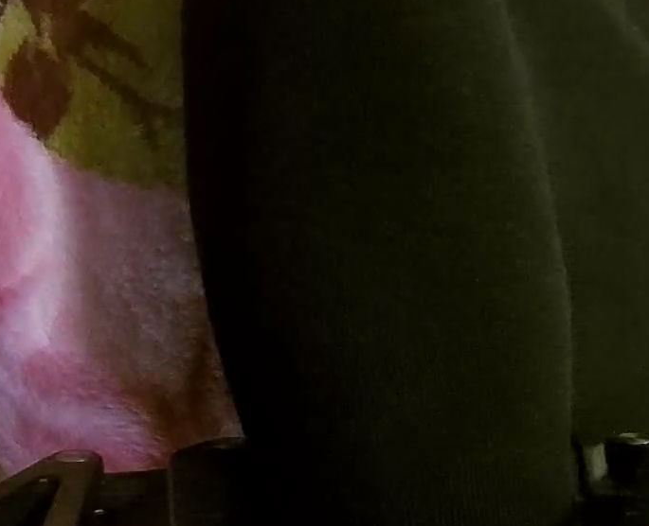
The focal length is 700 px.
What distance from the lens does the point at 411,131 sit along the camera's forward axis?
0.09 meters

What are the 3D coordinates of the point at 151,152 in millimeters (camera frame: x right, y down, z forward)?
(-32, -20, 126)

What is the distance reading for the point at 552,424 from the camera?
0.295 feet

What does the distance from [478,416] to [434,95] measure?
0.142 feet

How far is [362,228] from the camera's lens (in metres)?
0.09

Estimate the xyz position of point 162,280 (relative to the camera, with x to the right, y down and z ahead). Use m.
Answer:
(-0.029, 0.003, 0.124)

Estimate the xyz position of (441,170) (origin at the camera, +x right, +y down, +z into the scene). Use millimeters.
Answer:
(15, -12, 93)

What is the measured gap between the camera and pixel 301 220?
0.310 ft

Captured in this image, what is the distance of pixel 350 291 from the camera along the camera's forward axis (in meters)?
0.09

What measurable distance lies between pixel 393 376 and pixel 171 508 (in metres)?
0.03

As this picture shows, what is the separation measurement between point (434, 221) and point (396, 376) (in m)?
0.02

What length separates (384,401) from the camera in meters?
0.09

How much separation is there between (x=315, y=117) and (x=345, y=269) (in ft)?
0.07

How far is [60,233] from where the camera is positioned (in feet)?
0.38

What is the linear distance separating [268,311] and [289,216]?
0.01 metres

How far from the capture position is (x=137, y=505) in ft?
0.29

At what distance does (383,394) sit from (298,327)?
0.01m

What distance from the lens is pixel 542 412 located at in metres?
0.09
